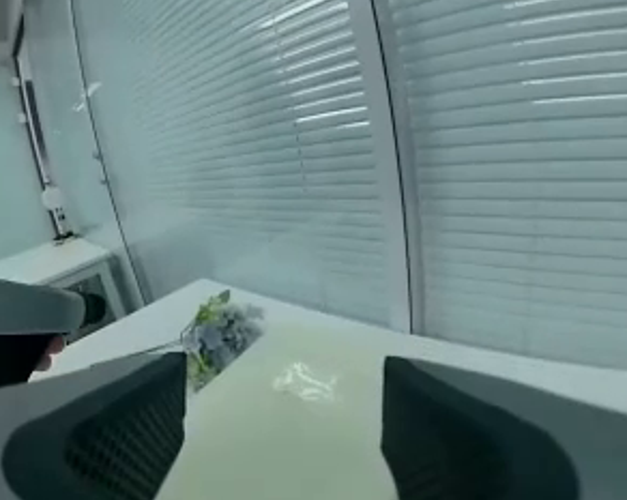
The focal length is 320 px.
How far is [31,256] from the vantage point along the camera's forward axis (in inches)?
52.40

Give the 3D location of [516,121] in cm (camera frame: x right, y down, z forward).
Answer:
(22.9, -13.4, 31.6)

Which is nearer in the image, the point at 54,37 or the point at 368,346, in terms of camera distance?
the point at 368,346

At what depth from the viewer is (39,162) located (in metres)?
2.052

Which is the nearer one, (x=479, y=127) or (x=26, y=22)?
(x=479, y=127)

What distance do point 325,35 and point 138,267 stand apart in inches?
40.59

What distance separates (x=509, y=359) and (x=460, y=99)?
328mm

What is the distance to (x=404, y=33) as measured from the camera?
337mm

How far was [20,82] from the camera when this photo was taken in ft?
5.915

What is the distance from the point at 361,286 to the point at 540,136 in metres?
0.329

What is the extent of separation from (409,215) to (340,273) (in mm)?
170

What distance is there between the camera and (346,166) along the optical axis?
17.99 inches

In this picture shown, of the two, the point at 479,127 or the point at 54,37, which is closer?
the point at 479,127

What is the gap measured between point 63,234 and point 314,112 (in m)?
1.775

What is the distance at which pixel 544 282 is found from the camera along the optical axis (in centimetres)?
36.7

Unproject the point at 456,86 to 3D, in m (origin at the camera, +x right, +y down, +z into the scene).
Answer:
(0.171, -0.183, 0.336)

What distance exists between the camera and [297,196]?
1.747ft

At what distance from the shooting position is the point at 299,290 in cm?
61.7

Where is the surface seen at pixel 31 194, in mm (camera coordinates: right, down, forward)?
(-2302, -382, 2049)

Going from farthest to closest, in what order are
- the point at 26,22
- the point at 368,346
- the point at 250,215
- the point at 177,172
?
the point at 26,22 → the point at 177,172 → the point at 250,215 → the point at 368,346

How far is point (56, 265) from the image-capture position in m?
1.164

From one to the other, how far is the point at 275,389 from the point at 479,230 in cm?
30.6

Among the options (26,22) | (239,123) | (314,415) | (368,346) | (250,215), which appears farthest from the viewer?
(26,22)
